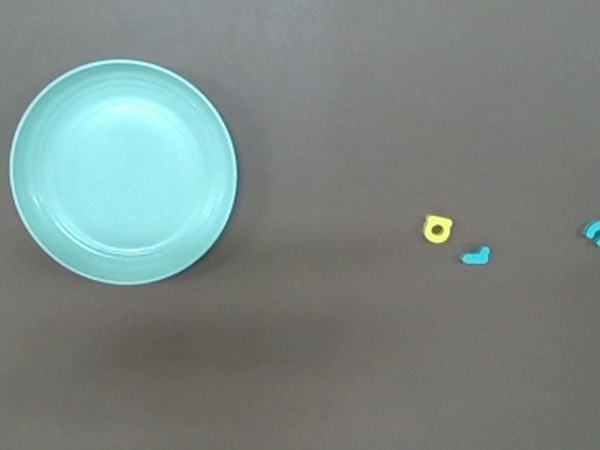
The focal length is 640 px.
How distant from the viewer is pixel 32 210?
0.549 metres

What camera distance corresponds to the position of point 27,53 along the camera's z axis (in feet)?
1.772

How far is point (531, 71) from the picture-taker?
23.63 inches

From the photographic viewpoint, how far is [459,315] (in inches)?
25.07

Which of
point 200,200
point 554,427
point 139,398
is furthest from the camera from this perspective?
point 554,427

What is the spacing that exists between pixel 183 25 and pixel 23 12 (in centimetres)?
13.9

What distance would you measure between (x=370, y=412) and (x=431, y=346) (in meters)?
0.090

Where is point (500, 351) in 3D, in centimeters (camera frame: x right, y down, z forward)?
(19.6, 12.6, 65.0)

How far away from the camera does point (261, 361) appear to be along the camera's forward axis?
62.0 cm

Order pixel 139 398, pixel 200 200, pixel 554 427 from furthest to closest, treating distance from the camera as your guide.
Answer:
pixel 554 427, pixel 139 398, pixel 200 200

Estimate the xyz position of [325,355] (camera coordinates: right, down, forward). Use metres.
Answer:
(0.024, 0.127, 0.627)

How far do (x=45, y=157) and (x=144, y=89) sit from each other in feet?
0.351

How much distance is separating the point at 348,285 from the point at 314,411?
13.2 centimetres

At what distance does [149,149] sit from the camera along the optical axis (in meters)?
0.564

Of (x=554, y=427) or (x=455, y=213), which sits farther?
(x=554, y=427)

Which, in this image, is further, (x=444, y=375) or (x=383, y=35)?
(x=444, y=375)

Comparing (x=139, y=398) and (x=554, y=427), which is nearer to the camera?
(x=139, y=398)

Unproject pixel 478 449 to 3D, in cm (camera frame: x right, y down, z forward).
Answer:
(18.1, 22.9, 66.7)

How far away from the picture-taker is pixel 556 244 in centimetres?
63.6

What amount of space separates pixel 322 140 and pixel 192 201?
131mm

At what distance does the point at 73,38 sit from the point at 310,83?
0.213 meters

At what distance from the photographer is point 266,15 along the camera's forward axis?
561mm

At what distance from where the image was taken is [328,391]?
63.5 centimetres
